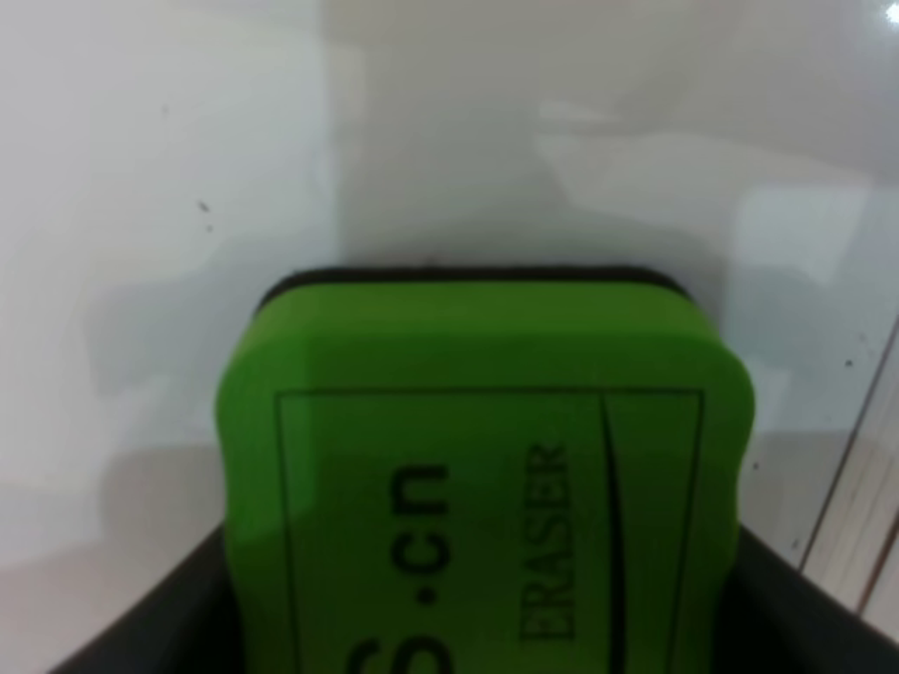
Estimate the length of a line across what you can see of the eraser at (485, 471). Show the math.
True size ~ 5.5 cm
Opposite edges: (225, 471), (738, 471)
Size in the image = 738 - 225 = 513 px
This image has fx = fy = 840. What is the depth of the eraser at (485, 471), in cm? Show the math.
Distance from the camera = focal length * true size / size in the image = 840 * 5.5 / 513 = 9.0 cm
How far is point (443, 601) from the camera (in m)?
0.095
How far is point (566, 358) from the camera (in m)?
0.087
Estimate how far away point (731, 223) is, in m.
0.104
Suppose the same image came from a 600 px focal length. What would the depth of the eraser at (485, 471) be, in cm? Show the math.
Distance from the camera = focal length * true size / size in the image = 600 * 5.5 / 513 = 6.4 cm
